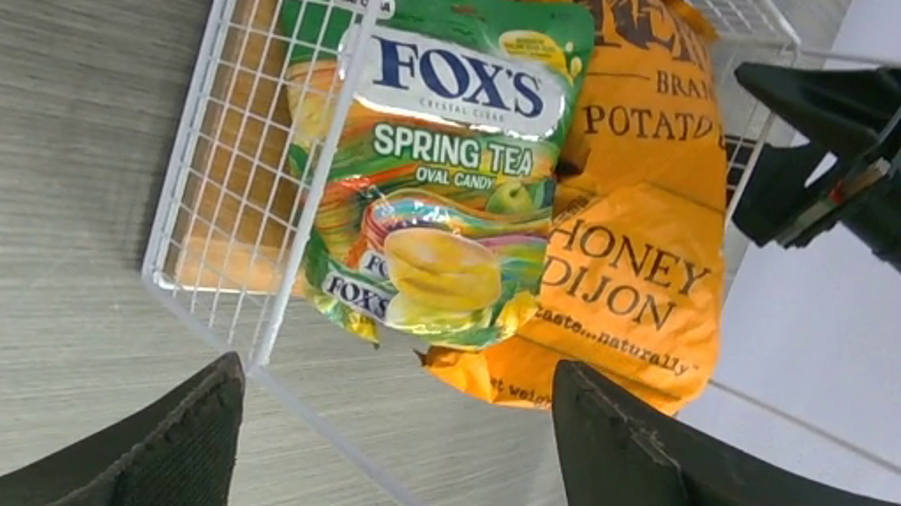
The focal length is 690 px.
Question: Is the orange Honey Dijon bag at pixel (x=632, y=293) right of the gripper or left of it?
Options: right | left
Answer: right

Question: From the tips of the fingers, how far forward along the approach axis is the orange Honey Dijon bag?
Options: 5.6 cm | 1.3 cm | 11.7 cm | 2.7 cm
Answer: 11.7 cm

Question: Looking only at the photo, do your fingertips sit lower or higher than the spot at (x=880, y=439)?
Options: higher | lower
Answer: higher

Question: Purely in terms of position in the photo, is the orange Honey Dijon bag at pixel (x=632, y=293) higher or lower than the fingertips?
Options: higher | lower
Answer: higher

